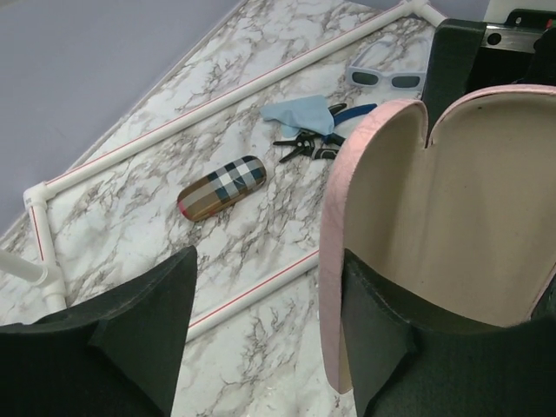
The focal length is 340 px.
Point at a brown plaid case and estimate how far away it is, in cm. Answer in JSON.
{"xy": [227, 186], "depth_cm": 56.5}
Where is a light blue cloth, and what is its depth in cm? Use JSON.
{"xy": [307, 113], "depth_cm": 65.0}
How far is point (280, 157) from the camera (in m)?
0.621
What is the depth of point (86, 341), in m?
0.064
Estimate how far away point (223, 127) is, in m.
0.673
